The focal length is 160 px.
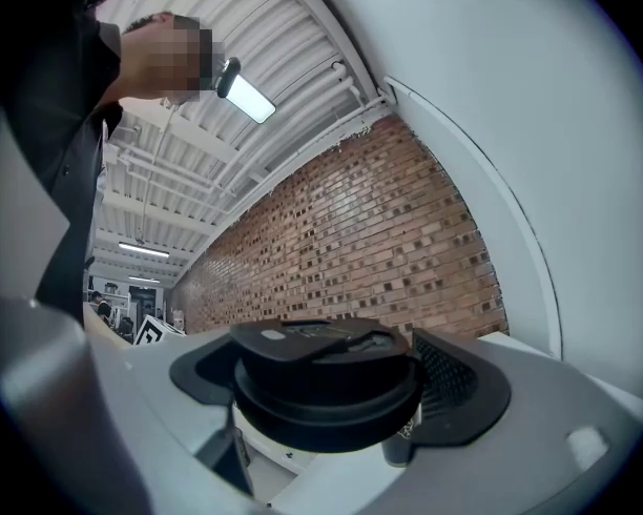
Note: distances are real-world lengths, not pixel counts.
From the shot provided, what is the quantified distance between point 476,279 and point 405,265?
381mm

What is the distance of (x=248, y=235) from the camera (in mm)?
1821

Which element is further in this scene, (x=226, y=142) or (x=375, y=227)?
(x=226, y=142)

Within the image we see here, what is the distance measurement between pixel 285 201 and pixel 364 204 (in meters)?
0.853

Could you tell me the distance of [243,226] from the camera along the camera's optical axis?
1964 mm

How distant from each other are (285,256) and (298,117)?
126.6cm

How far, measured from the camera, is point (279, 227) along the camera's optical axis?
1.488 meters

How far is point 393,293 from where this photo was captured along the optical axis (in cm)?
81.7

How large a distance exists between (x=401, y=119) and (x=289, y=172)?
1.202 meters

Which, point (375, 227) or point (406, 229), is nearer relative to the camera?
point (406, 229)

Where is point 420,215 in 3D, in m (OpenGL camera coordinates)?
(0.565, 0.236, -0.794)

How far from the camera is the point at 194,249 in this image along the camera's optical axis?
11.810 feet

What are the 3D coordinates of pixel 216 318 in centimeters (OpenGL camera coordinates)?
(-151.0, -89.0, -201.7)

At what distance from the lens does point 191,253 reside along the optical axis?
367.2cm

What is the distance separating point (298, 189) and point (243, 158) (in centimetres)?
83.9

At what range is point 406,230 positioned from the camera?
83.2 centimetres

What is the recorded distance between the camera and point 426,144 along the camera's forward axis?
2.613 ft

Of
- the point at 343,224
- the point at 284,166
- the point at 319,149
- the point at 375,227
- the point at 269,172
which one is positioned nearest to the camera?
the point at 375,227

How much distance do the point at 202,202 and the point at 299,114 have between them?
173.9cm

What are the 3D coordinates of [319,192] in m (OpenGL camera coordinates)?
(-0.017, 0.542, -1.273)

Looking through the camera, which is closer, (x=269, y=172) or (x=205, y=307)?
(x=269, y=172)

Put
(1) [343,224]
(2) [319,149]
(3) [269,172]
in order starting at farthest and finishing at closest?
(3) [269,172]
(2) [319,149]
(1) [343,224]

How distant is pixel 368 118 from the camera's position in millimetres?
1138
